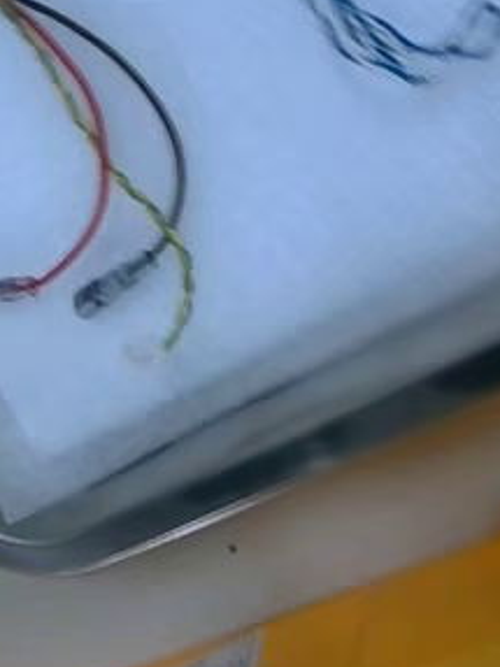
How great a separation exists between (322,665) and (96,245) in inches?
4.24

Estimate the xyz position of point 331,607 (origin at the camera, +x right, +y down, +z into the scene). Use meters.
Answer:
(0.021, 0.071, 0.241)

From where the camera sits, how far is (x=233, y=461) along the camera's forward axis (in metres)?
0.204

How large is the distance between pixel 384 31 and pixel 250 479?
0.100 meters

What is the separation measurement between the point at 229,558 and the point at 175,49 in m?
0.136

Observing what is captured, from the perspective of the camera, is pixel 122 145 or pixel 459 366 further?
pixel 122 145

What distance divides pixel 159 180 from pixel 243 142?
0.072ft

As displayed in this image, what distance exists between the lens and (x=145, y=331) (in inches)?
8.77

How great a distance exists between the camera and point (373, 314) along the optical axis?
8.14 inches

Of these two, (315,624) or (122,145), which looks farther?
(315,624)

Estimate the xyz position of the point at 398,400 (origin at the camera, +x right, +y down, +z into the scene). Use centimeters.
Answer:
(3.0, 1.4, 18.8)

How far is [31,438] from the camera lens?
238mm

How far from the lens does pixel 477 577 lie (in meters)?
0.210

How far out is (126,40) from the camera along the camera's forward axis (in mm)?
201

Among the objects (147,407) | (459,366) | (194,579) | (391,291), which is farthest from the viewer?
(194,579)

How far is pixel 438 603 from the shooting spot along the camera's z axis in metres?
0.207

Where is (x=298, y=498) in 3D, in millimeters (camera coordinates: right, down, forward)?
(13, 43, 242)

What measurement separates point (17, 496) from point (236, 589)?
0.219 feet

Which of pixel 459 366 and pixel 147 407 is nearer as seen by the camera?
pixel 459 366

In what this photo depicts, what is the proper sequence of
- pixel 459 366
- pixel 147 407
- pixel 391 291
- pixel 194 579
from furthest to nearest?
pixel 194 579, pixel 147 407, pixel 391 291, pixel 459 366

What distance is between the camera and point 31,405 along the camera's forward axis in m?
0.238

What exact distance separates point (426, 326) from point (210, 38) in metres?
0.078

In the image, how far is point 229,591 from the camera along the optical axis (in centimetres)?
25.8
